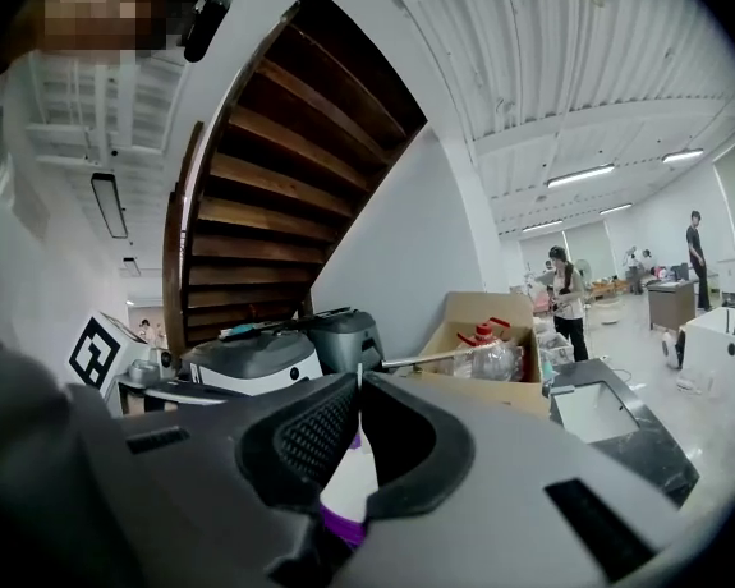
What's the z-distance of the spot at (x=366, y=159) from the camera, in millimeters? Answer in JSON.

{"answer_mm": 1305}

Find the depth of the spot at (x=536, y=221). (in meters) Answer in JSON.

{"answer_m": 3.406}

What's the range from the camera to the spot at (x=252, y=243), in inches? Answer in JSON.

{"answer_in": 51.8}

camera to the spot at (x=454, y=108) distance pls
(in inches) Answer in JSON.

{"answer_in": 38.0}

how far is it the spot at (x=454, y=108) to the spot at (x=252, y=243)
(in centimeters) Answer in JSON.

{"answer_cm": 181.8}

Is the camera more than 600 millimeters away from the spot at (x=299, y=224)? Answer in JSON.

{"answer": true}

